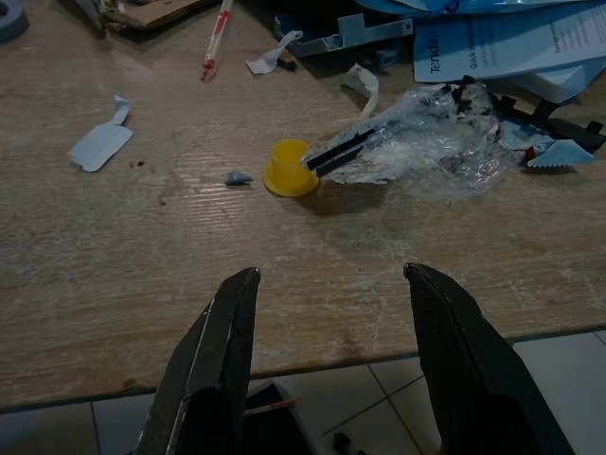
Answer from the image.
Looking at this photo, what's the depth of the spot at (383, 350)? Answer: The spot at (383, 350) sits about 15.4 cm away.
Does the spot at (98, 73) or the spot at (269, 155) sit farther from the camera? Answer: I'd go with the spot at (98, 73).
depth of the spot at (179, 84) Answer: Estimated at 26.3 cm.
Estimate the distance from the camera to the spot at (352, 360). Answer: That's 15.1 cm.
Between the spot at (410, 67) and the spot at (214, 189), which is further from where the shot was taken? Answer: It would be the spot at (410, 67).
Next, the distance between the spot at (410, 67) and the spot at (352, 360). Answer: Somewhere around 23.4 cm.
